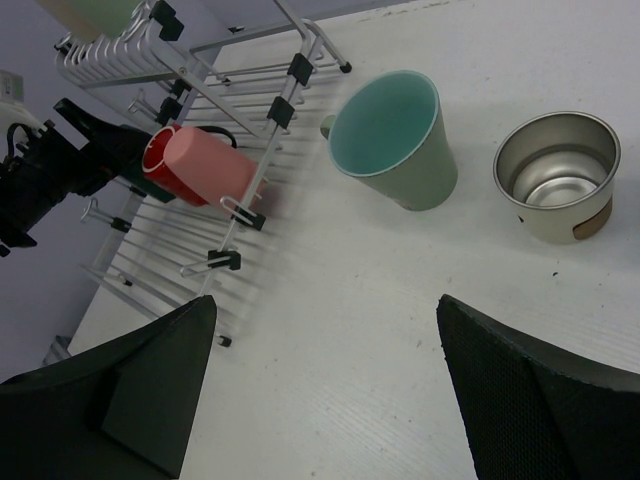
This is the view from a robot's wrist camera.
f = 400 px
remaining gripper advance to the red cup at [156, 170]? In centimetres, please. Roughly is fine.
31 cm
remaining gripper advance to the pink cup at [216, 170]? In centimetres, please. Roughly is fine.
27 cm
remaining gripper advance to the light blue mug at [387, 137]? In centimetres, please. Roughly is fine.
26 cm
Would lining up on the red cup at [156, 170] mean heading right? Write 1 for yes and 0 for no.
0
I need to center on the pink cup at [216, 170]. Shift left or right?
Left
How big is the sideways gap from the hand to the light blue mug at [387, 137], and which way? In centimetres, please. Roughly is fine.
6 cm to the right
